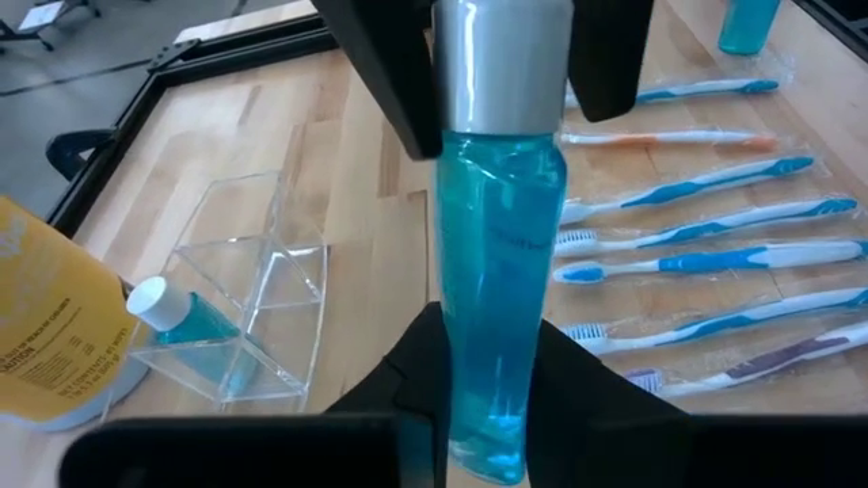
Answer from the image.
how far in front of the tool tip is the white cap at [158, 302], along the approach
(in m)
0.111
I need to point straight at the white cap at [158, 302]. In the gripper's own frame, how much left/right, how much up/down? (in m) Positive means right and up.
(-0.160, -0.051)
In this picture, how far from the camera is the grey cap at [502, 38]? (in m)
0.064
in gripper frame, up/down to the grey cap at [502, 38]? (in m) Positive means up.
0.062
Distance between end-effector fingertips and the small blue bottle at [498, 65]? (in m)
0.064
